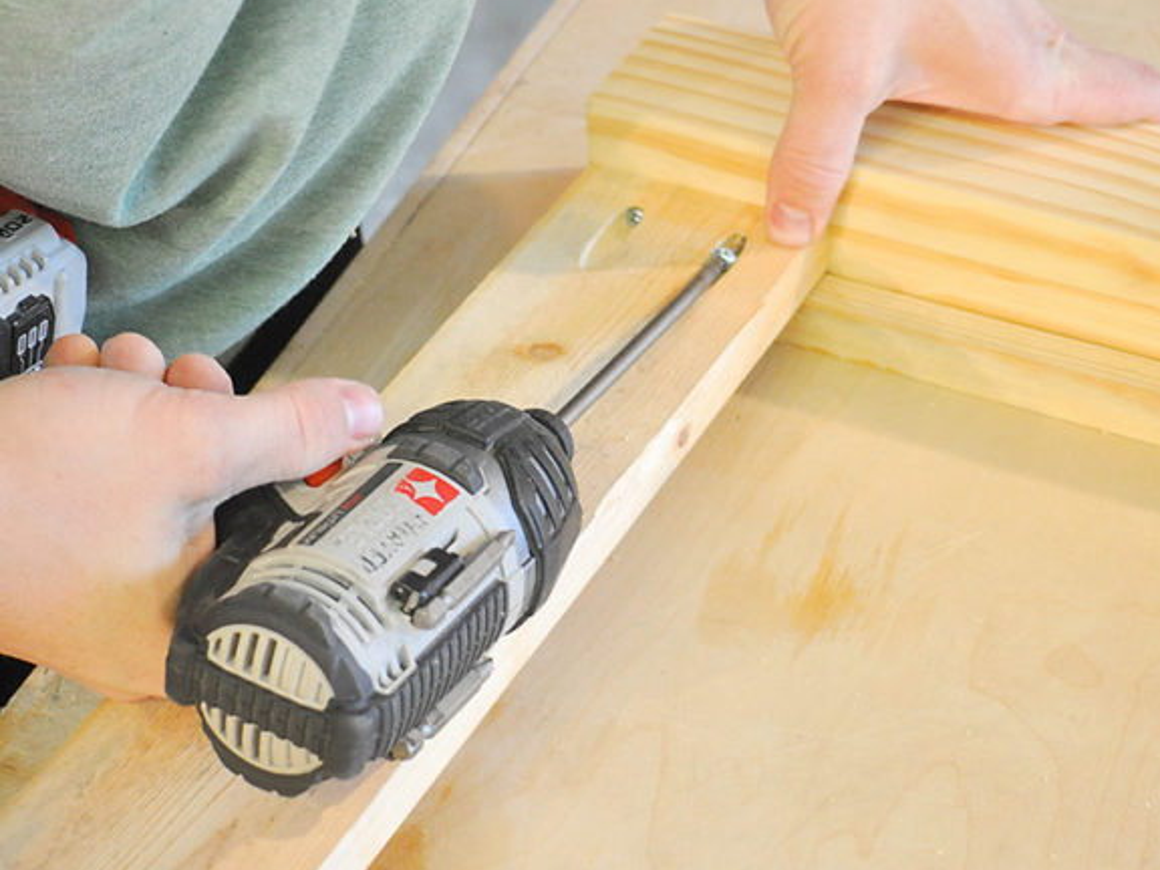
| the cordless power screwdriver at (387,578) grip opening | 9.3 centimeters |
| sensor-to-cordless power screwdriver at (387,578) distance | 102.8 centimeters |
